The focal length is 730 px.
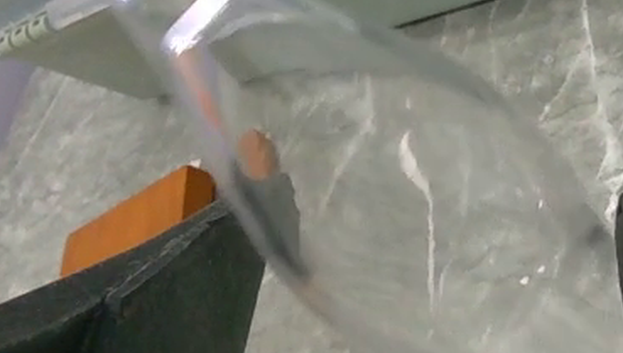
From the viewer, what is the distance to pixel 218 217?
133mm

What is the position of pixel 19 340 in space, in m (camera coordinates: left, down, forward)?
(0.028, 0.016, 0.082)

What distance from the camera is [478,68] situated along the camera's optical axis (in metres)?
0.310

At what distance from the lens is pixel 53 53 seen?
43.0 centimetres

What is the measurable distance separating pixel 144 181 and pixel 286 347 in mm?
195

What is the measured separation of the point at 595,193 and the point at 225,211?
0.524 feet

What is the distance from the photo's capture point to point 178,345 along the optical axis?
0.109 m

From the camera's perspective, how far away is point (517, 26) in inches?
11.87

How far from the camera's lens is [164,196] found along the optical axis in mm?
425

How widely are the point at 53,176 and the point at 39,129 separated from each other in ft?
0.252

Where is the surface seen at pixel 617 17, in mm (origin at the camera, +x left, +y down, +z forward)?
(-117, -61, 264)

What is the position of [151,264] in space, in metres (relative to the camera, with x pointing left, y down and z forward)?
(0.021, 0.012, 0.109)

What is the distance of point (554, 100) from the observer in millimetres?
274

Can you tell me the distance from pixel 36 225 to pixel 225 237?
50.4cm

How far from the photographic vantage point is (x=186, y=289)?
111 mm

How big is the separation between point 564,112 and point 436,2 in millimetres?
85

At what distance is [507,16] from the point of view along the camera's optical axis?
30.8cm
